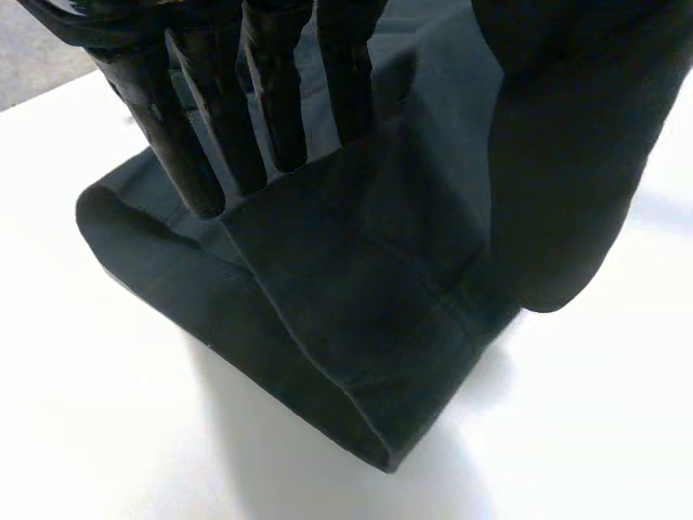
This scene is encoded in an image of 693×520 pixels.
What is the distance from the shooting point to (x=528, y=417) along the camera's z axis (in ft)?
0.645

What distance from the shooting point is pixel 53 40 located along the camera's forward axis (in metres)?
0.587

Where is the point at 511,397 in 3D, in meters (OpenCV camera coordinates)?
(0.079, 0.064, 0.203)

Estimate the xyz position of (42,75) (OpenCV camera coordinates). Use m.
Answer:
(-0.431, -0.267, 0.596)

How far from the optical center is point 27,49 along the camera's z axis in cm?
57.5

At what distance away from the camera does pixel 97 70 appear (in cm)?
61.5

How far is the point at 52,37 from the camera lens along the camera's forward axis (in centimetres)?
58.4

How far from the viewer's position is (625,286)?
0.753 ft

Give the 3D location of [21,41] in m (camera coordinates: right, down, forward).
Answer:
(-0.439, -0.299, 0.568)

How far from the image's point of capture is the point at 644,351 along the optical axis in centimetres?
20.9

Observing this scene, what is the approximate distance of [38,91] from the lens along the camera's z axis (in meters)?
0.600

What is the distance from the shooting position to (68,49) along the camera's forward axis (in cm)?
59.9
